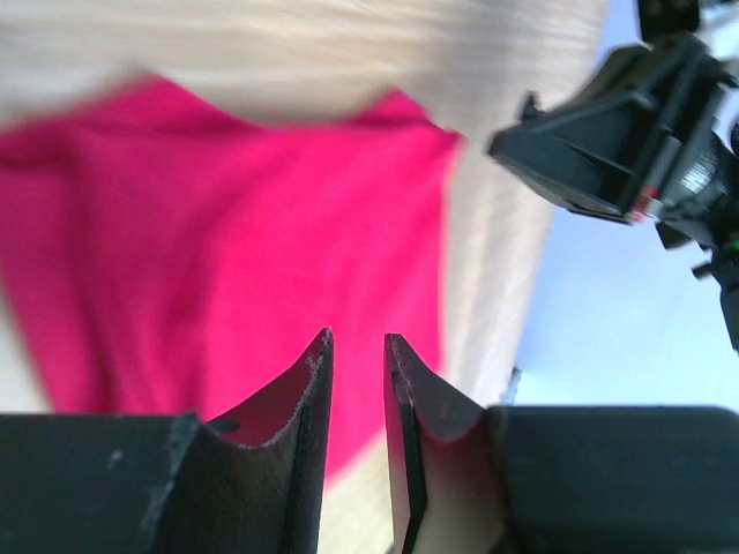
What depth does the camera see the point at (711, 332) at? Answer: 62.0 centimetres
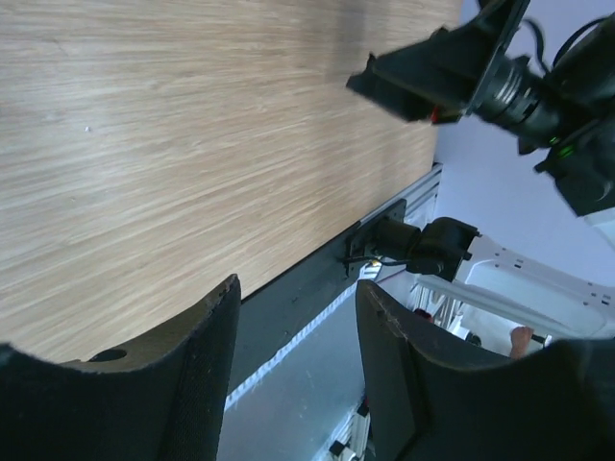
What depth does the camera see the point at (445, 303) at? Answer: 126.3 centimetres
